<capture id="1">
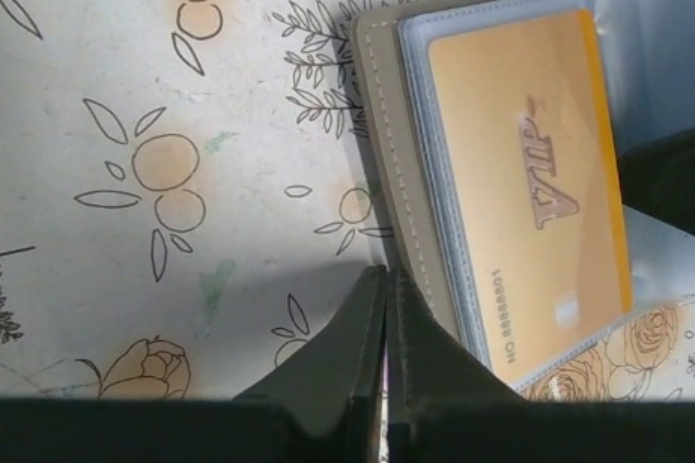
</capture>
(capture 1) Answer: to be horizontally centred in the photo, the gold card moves left.
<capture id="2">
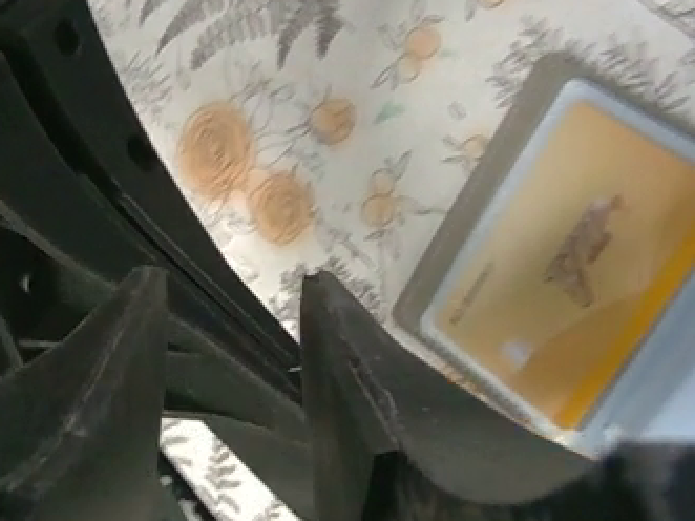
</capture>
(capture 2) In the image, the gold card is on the right.
